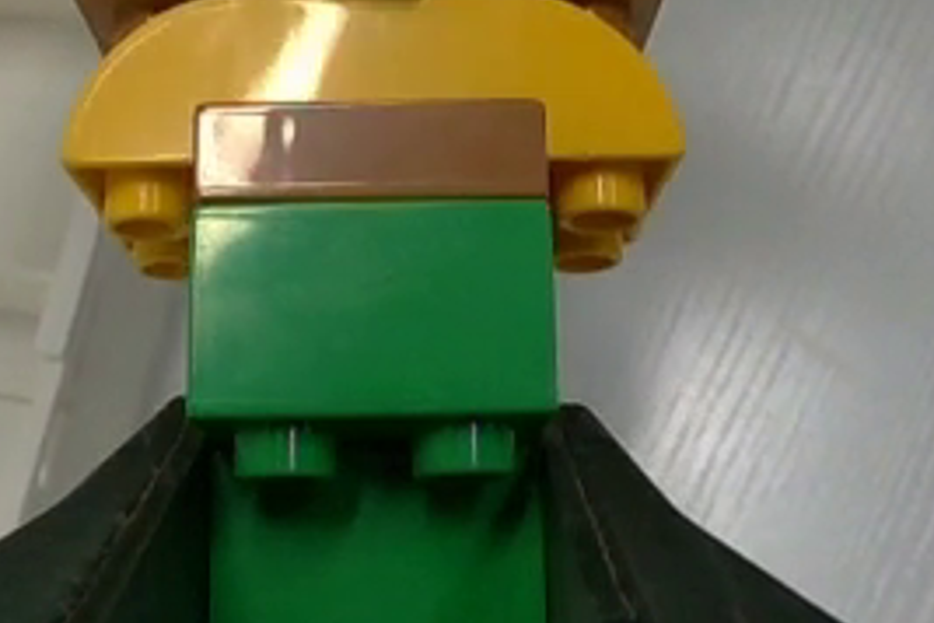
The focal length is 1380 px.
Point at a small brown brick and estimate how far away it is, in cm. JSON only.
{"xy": [260, 152], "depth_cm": 13.0}
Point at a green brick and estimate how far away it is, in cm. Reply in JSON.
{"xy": [337, 309], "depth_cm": 12.5}
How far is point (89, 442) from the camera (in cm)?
30.9
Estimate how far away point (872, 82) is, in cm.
34.2
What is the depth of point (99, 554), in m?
0.10
